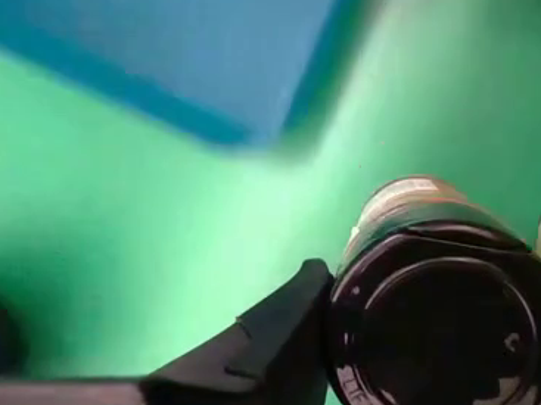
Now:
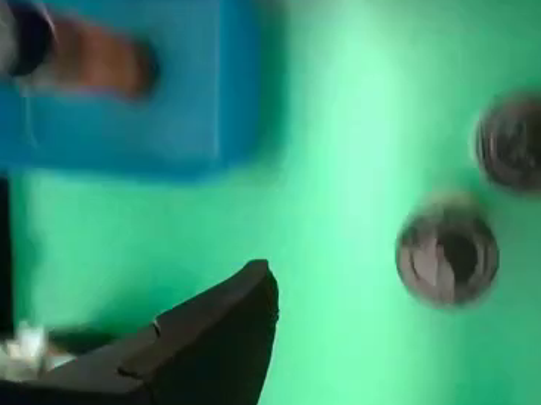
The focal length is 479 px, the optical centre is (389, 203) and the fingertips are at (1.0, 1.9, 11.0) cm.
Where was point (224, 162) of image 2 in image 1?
[272, 142]
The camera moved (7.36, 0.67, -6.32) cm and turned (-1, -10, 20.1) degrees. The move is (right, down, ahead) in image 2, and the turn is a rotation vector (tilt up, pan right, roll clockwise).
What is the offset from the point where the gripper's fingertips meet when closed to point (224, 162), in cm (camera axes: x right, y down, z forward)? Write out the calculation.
Same point in image 1: (272, 142)
Lens distortion: small
With the camera's turn undone = (272, 142) rotated by (1, 10, -20.1) degrees = (341, 164)
Shift in x = 341 - 224 = 117 px
Pixels from centre = 341 - 389 = -48 px
Depth = (focal length * move right - pixels from centre * move ahead) / shift = (479 * 7.36 - (-48) * (-6.32)) / 117 = (3525.44 - 303.36) / 117 = 3222.08 / 117 = 27.5 cm
Right of the camera = (x - centre x) * depth / focal length = (224 - 389) * 27.5 / 479 = -9.5 cm
Down from the camera = (y - centre y) * depth / focal length = (162 - 203) * 27.5 / 479 = -2.4 cm
From the fingertips = (right, down, depth) - fingertips = (-9.5, -2.4, 27.5) - (1.0, 1.9, 11.0) = (-10.5, -4.3, 16.5) cm
Would closing now pinch that exact spot? no
